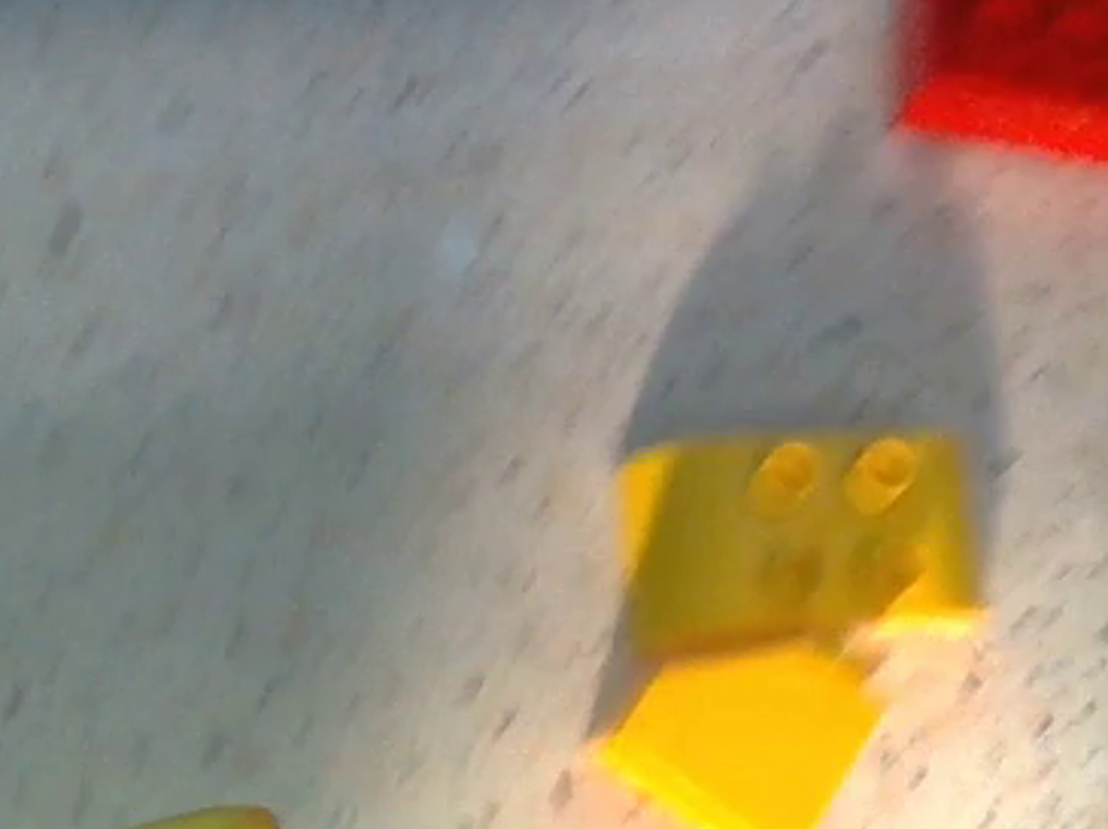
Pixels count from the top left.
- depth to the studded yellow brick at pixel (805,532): 19 cm
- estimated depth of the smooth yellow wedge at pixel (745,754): 17 cm
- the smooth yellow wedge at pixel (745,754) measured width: 3 cm
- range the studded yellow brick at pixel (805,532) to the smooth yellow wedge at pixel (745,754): 4 cm
